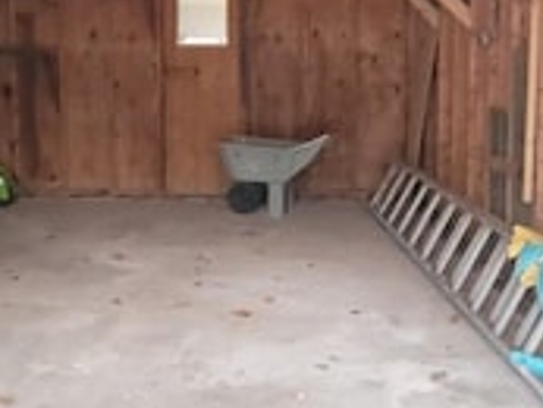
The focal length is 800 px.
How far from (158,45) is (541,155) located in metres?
3.61

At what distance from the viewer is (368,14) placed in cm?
664

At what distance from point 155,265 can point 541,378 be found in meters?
2.31

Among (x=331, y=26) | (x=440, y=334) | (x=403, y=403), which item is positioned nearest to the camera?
(x=403, y=403)

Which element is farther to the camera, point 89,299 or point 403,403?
point 89,299

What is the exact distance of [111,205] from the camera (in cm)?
641

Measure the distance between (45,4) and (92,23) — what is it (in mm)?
426

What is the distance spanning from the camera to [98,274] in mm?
4477

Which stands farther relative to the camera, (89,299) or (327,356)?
(89,299)

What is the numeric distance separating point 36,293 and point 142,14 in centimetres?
318

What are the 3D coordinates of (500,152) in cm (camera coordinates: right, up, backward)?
(129, 31, -465)

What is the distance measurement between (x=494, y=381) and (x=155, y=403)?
1.27 m

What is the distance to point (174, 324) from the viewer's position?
3.70 meters

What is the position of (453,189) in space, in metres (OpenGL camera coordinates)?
(1.20, 0.12, -5.47)

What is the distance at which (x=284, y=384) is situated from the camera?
122 inches

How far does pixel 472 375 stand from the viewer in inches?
127

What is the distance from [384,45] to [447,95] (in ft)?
3.93

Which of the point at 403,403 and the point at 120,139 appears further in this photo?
the point at 120,139

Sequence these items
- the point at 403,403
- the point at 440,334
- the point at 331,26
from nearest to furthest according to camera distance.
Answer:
the point at 403,403 → the point at 440,334 → the point at 331,26

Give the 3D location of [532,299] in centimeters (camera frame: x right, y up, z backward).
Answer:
(120, -43, -388)

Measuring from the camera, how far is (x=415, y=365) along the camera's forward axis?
3297 mm

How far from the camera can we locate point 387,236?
17.7 ft

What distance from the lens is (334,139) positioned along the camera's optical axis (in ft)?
22.4
